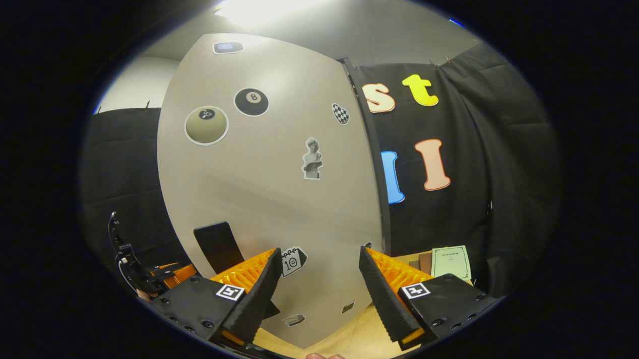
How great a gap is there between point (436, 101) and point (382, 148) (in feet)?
1.814

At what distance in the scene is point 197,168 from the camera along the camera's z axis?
0.113 m

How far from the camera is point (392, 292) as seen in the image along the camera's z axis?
6.4cm

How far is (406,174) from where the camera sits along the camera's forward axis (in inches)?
29.96

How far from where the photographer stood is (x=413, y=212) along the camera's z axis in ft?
2.435

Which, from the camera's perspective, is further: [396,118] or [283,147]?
[396,118]

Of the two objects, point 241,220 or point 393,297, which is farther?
point 241,220

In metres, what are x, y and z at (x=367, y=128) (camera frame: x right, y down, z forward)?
(0.110, -0.134, 0.340)

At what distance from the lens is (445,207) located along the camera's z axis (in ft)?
2.252

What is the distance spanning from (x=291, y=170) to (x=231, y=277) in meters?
0.146

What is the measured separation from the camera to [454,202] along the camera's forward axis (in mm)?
668

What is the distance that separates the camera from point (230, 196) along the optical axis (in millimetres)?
136

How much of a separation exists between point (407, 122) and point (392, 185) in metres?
0.423

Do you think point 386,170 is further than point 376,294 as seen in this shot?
Yes

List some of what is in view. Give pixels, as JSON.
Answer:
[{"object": "dark handle", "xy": [217, 247]}]

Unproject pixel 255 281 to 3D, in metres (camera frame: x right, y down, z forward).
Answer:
(-0.042, 0.076, 0.079)

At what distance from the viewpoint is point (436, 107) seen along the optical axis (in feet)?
2.286

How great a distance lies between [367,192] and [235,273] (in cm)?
28.5
